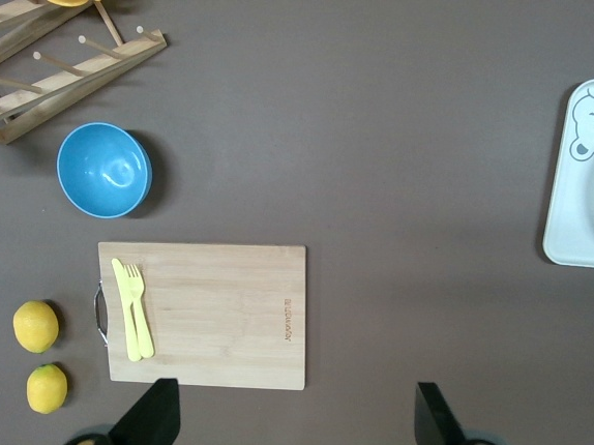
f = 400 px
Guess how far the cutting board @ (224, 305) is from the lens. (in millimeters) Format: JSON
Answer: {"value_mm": 640}
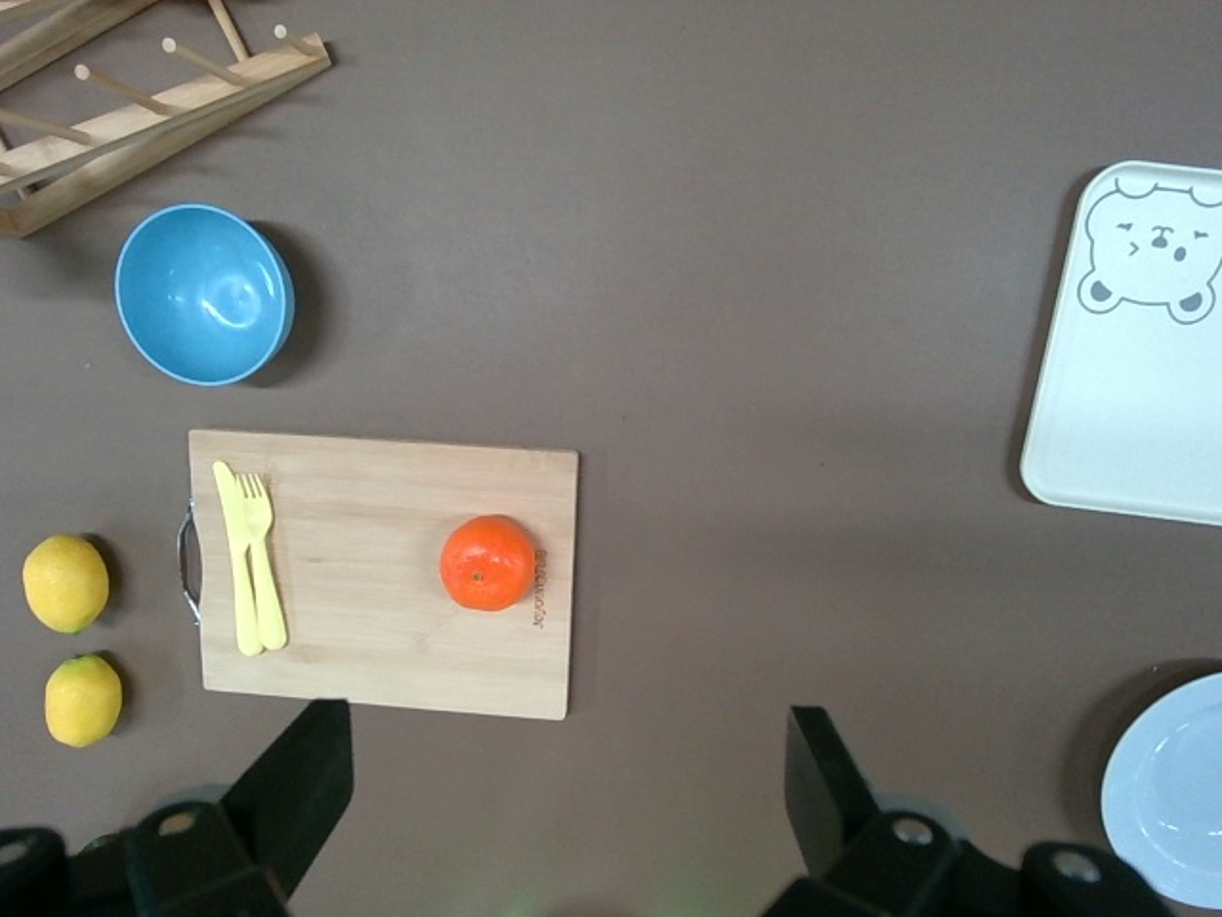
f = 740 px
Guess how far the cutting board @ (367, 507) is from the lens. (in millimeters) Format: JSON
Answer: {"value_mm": 626}
